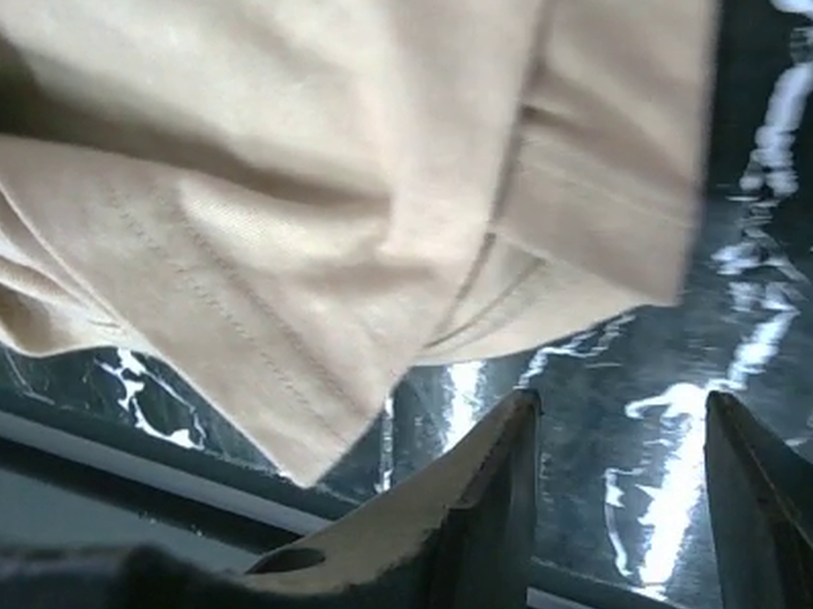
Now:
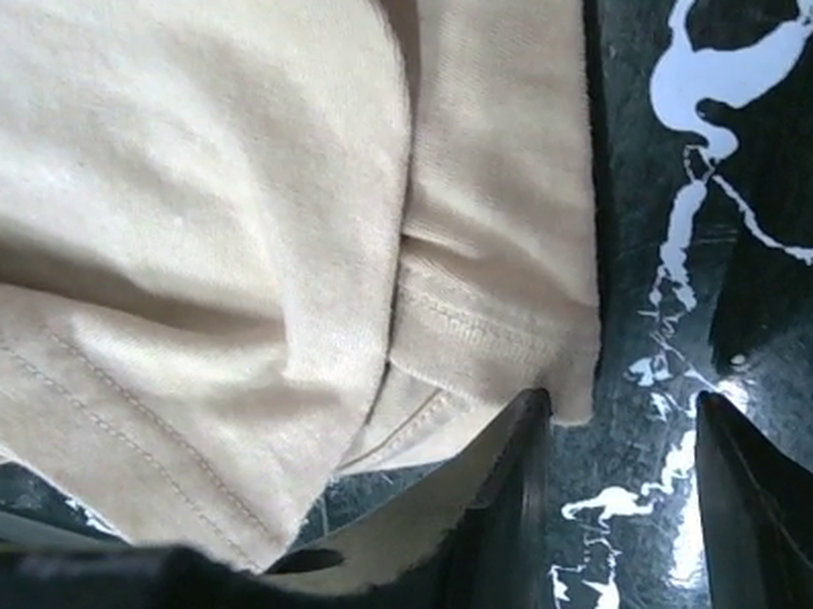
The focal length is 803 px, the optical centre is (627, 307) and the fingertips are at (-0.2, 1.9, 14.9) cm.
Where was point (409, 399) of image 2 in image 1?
[506, 274]
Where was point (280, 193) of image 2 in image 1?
[409, 55]
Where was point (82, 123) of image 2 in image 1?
out of view
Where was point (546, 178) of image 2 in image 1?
[668, 53]
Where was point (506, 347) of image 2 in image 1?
[613, 218]
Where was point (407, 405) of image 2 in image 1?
[502, 281]
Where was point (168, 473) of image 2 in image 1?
[257, 343]
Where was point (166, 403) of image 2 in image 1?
[260, 276]
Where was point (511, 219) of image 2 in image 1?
[629, 92]
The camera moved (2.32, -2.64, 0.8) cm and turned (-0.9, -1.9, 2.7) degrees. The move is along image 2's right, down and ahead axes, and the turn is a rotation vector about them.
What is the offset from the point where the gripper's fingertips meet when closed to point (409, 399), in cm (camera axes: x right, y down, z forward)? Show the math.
In image 1: (506, 274)
Lens distortion: small
Corrected for the turn = (506, 274) rotated by (0.9, 1.9, -2.7) degrees = (531, 267)
Parallax in y = 267 - 399 = -132 px
Pixels from centre = 267 - 307 = -40 px
Depth = (focal length * move down - pixels from centre * move ahead) / parallax = (803 * (-2.64) - (-40) * 0.8) / (-132) = (-2119.92 - (-32)) / (-132) = -2087.92 / (-132) = 15.8 cm
Right of the camera = (x - centre x) * depth / focal length = (409 - 627) * 15.8 / 803 = -4.3 cm
Down from the camera = (y - centre y) * depth / focal length = (399 - 307) * 15.8 / 803 = 1.8 cm
Offset = (right, down, depth) - fingertips = (-4.3, 1.8, 15.8) - (-0.2, 1.9, 14.9) = (-4.1, -0.1, 0.9) cm
If I closed now, would that point be between the fingertips? maybe
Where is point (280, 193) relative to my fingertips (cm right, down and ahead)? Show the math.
In image 1: (409, 55)
Lens distortion: small
Corrected for the turn = (409, 55) rotated by (0.9, 1.9, -2.7) degrees = (425, 53)
Parallax in x = 425 - 280 = 145 px
Pixels from centre = 425 - 627 = -202 px
Depth = (focal length * move right - pixels from centre * move ahead) / parallax = (803 * 2.32 - (-202) * 0.8) / 145 = (1862.96 - (-161.6)) / 145 = 2024.56 / 145 = 14.0 cm
Right of the camera = (x - centre x) * depth / focal length = (280 - 627) * 14.0 / 803 = -6.0 cm
Down from the camera = (y - centre y) * depth / focal length = (193 - 307) * 14.0 / 803 = -2.0 cm
Offset = (right, down, depth) - fingertips = (-6.0, -2.0, 14.0) - (-0.2, 1.9, 14.9) = (-5.8, -3.9, -0.9) cm
If I closed now, would that point be between the fingertips? no
